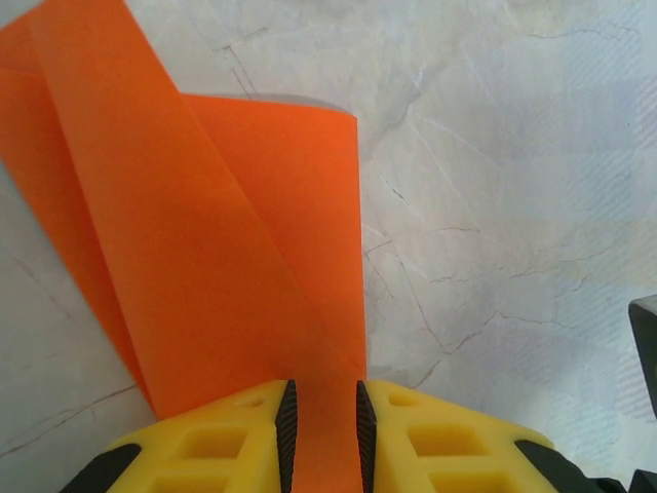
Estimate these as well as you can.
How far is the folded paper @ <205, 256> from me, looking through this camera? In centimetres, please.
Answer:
It's 8.0 centimetres away.
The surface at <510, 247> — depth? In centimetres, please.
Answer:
It's 16.3 centimetres away.
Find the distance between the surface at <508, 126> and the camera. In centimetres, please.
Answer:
I'd say 15.5 centimetres.
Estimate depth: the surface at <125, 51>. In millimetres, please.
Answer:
It's about 68 millimetres away.
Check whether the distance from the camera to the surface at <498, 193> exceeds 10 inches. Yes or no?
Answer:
No.
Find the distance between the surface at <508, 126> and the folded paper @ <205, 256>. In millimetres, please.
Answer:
It comes to 130 millimetres.
